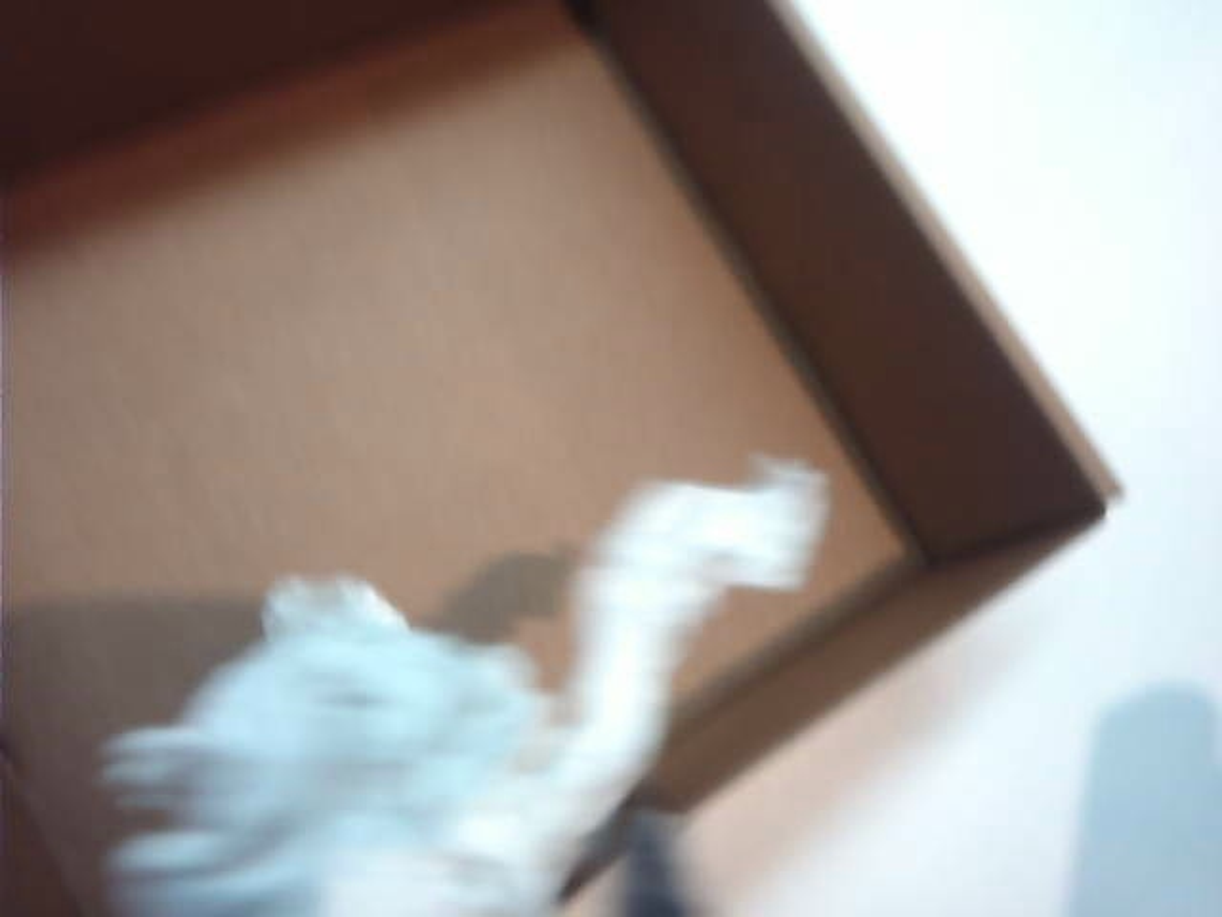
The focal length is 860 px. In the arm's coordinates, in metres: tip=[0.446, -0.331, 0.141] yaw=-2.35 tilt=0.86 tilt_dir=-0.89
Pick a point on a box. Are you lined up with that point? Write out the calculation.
Box: at (371, 314)
Going straight down, the gripper lands at: (522, 790)
Gap right in the image ≈ -0.042 m
Gap up in the image ≈ 0.104 m
Image right, in the arm's axes = (cos(yaw), sin(yaw)) = (cos(-2.35), sin(-2.35)) = (-0.703, -0.711)
Image up, in the arm's axes = (-sin(yaw), cos(yaw)) = (0.711, -0.703)
Move = gap right * image right + gap up * image up = -0.042 * (-0.703, -0.711) + 0.104 * (0.711, -0.703) = (0.103, -0.043) m
New position = tip + move = (0.446, -0.331) + (0.103, -0.043) = (0.549, -0.374) m
Distance to move = sqrt(0.103^2 + (-0.043)^2) = 0.112 m
Lined up (within 0.02 m)? 0.112 >= 0.02, so no
